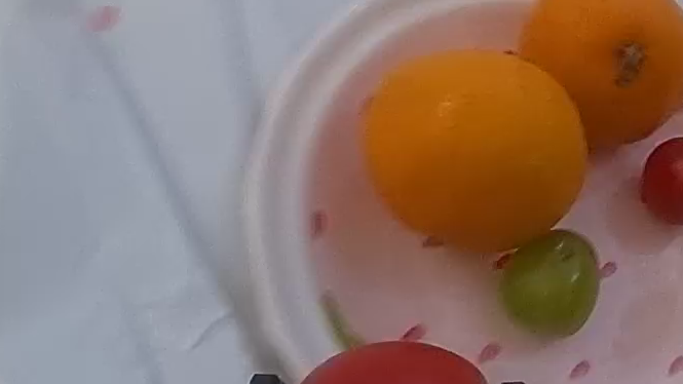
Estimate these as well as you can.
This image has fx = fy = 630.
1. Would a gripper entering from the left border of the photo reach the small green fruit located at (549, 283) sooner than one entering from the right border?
No.
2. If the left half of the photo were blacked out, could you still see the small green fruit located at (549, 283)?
Yes.
